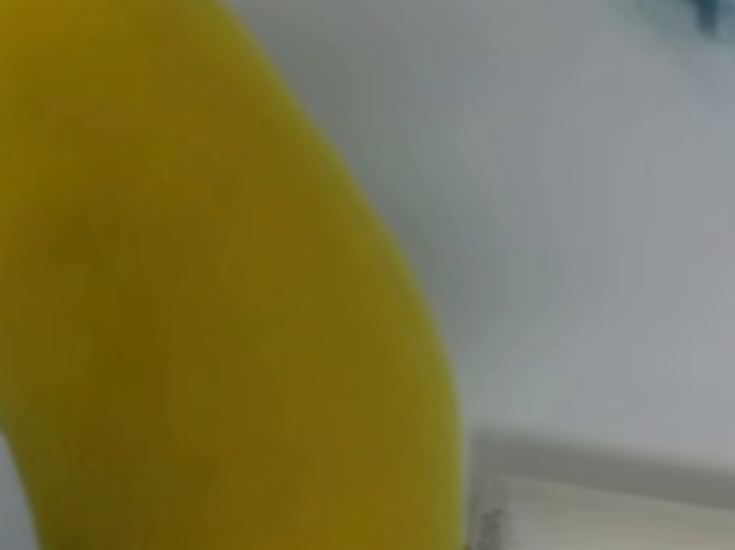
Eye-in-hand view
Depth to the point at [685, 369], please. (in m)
~0.339 m.
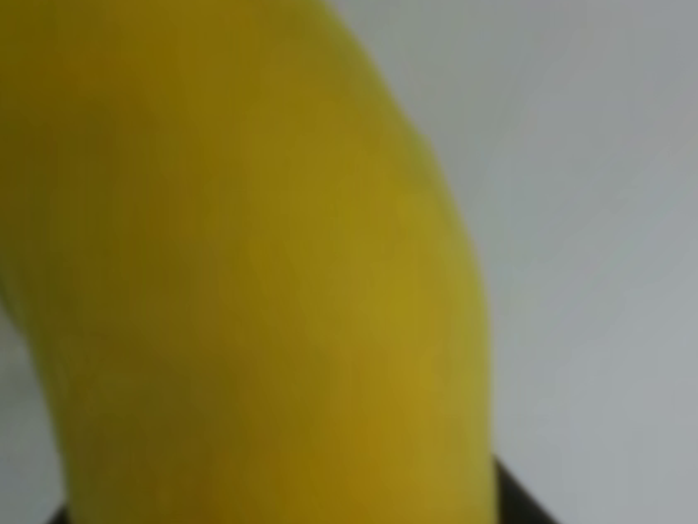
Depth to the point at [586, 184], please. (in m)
~0.312 m.
